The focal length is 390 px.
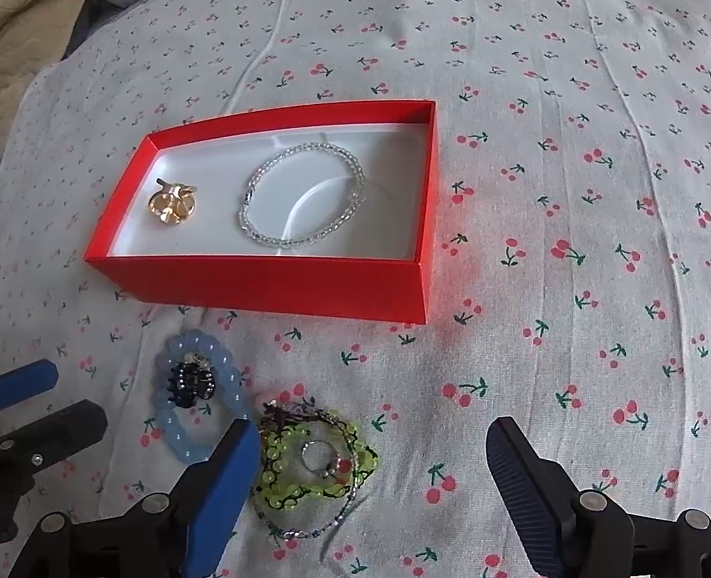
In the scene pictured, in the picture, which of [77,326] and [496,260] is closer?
[496,260]

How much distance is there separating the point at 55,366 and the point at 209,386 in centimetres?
10.6

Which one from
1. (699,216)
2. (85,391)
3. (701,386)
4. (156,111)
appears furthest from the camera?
(156,111)

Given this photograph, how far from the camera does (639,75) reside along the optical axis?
22.0 cm

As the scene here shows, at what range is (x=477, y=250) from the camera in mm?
188

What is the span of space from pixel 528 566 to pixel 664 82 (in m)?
0.355

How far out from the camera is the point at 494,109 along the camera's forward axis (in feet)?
0.720

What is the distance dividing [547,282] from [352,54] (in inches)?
8.59

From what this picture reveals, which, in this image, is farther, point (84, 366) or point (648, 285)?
point (84, 366)

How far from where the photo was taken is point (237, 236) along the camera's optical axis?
0.183 meters

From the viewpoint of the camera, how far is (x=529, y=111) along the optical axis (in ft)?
0.701

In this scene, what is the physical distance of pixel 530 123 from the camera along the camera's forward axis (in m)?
0.212

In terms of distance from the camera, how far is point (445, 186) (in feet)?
0.691

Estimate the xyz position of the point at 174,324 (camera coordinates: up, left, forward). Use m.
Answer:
(-0.019, 0.106, 0.211)

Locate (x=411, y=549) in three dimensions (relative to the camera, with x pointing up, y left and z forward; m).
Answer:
(-0.106, -0.022, 0.132)

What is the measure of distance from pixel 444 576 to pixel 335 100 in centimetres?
28.2

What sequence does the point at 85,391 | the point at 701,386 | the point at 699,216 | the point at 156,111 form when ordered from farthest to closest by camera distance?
1. the point at 156,111
2. the point at 85,391
3. the point at 699,216
4. the point at 701,386

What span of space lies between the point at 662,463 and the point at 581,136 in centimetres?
19.1

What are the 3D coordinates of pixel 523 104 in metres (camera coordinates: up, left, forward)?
(0.122, -0.106, 0.216)

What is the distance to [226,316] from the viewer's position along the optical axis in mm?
203

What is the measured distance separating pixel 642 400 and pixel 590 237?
0.087 m

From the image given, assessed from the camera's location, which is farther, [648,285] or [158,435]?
[158,435]

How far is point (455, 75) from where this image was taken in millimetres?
233
